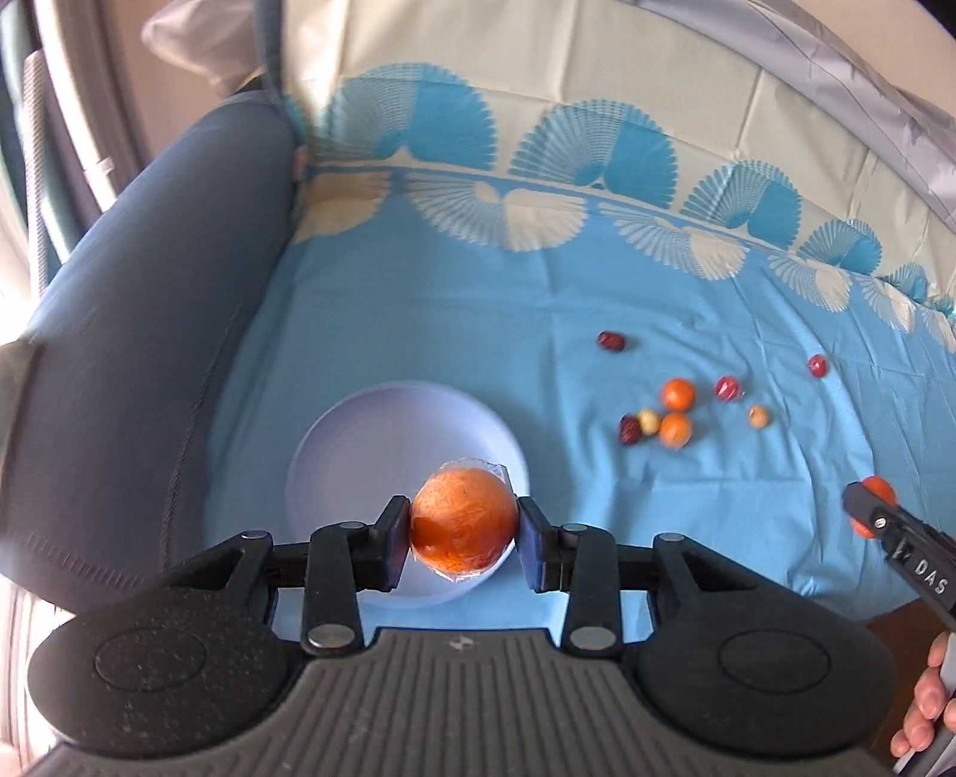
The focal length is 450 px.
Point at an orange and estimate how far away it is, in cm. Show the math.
Location: (463, 511)
Endpoints: (428, 565), (495, 475)
Apparent span = sqrt((495 - 428)^2 + (565 - 475)^2) = 112 px
Physical span ≈ 3.4 cm
Depth = focal length * physical span / apparent span = 450 * 3.4 / 112 = 13.7 cm
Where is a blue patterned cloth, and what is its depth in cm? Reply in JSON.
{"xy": [423, 265], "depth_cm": 52.8}
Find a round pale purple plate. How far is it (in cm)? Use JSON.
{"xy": [380, 443], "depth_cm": 38.5}
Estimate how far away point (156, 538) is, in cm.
26.2
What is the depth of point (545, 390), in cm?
44.6
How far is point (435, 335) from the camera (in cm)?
47.1
